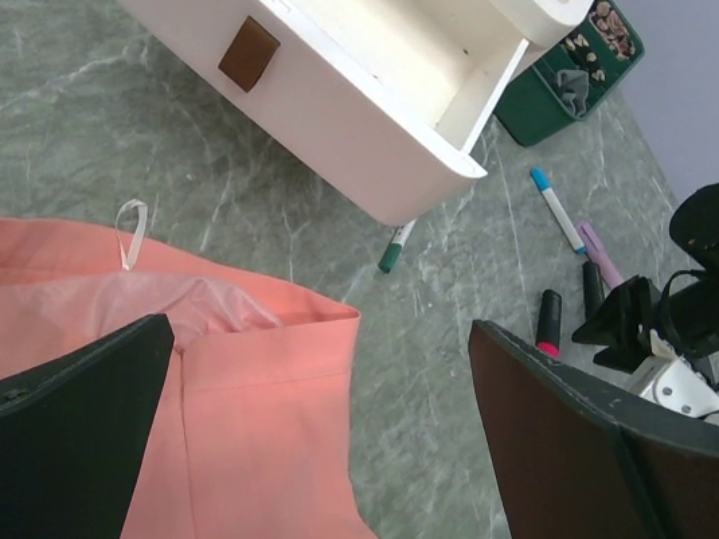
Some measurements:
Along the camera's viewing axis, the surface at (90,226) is 36.2 centimeters out.
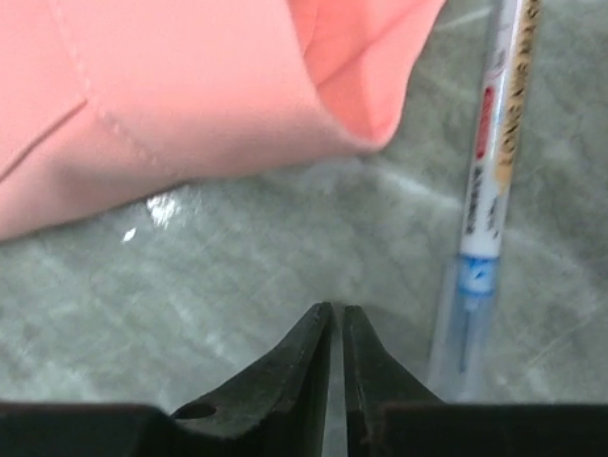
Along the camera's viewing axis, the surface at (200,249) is 15.0 centimeters out.
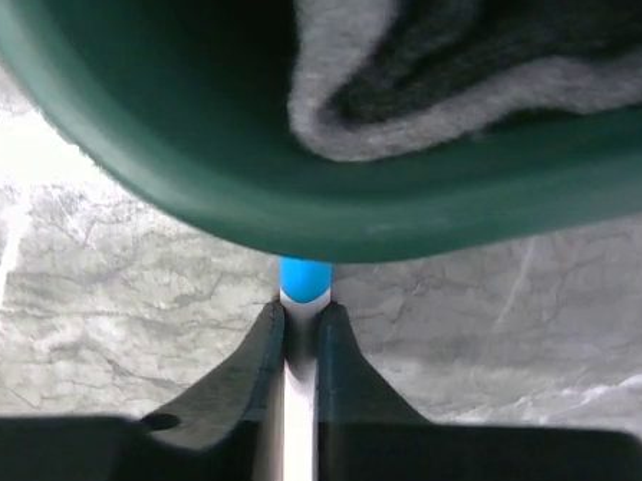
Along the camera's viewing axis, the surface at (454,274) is 14.3 centimeters out.
